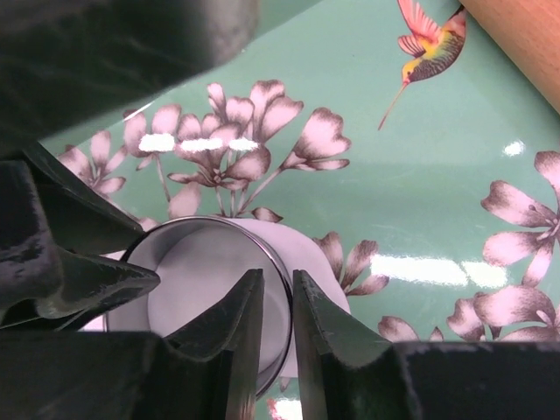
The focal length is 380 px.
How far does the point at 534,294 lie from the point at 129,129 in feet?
0.73

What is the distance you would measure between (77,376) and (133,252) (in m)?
0.16

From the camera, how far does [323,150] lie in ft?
0.64

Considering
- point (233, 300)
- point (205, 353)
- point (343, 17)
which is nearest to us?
point (205, 353)

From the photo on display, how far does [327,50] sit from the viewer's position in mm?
200

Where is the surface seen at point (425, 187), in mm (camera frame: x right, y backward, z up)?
(71, -184, 11)

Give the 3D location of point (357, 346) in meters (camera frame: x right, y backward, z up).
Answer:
(0.015, -0.075, -0.027)

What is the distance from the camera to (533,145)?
178 mm

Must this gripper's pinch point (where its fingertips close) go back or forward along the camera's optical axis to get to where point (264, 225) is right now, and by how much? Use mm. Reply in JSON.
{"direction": "forward", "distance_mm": 45}

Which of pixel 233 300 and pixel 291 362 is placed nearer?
pixel 233 300

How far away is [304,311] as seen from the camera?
3.95 inches

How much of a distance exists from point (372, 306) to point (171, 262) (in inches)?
4.09

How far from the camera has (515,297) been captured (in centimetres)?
17.2

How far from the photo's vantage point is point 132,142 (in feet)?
0.70

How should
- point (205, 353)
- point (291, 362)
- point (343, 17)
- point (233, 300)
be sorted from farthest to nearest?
point (343, 17) → point (291, 362) → point (233, 300) → point (205, 353)

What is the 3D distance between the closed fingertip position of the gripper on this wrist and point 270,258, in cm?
3.8

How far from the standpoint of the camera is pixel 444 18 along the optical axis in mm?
191

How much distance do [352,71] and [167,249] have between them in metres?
0.13

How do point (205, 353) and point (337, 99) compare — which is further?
point (337, 99)

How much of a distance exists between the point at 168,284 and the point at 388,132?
0.14 metres

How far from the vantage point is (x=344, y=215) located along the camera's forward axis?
0.620 ft

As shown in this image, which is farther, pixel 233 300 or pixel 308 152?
pixel 308 152

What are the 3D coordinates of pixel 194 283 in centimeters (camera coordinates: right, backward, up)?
(-4.3, -19.3, -3.8)

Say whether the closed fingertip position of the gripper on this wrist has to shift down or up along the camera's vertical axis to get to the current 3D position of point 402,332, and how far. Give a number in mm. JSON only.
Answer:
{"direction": "down", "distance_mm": 30}

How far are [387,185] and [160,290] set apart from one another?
0.416 feet

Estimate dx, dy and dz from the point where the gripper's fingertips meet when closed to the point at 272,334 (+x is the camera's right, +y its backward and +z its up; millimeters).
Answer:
(-2, -35, -32)

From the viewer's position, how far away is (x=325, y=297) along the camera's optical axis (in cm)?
11.1
